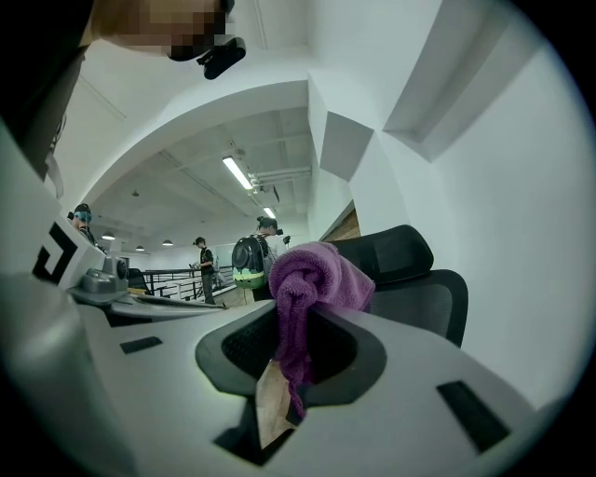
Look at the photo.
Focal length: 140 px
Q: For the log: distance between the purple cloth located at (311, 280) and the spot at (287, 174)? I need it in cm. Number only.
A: 304.7
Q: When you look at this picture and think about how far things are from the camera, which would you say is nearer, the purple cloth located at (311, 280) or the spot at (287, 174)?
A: purple cloth located at (311, 280)
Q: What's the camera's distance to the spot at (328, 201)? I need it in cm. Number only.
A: 171.4
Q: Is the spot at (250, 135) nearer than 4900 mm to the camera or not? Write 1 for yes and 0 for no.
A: 1
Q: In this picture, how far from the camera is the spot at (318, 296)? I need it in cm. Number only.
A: 9.5
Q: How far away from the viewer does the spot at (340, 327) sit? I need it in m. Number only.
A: 0.064
